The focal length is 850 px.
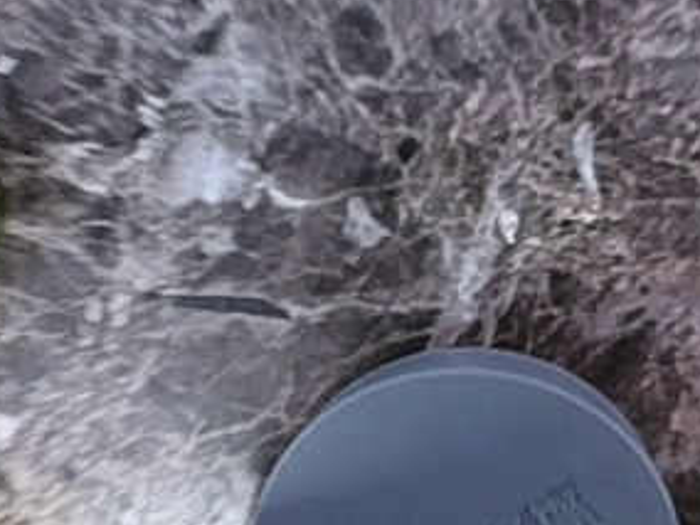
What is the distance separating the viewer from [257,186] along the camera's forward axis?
0.115 m

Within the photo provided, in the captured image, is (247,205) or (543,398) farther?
(247,205)

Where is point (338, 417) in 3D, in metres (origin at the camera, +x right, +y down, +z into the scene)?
(-0.001, 0.018, 0.096)

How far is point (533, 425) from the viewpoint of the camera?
0.092 meters

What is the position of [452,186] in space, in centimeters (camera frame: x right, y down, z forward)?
(1.3, -1.0, 11.0)

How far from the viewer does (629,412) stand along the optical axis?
0.107m

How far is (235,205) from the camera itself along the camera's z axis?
0.116 m

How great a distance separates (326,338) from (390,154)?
0.026m

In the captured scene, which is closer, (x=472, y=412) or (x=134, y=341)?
(x=472, y=412)

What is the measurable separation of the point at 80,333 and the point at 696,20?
0.321 ft

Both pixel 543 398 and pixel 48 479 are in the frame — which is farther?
pixel 48 479

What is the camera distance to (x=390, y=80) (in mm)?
112

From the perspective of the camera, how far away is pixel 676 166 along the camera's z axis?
0.105m

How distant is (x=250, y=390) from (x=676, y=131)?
0.068 meters

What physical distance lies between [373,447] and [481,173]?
0.039 meters

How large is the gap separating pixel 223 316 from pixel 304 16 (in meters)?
0.043

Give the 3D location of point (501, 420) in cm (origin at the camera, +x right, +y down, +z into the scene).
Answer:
(1.7, 1.8, 9.3)

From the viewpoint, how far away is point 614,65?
10.6cm

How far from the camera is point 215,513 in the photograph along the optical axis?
118mm

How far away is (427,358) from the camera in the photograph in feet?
0.339

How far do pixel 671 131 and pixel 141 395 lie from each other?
3.24 inches
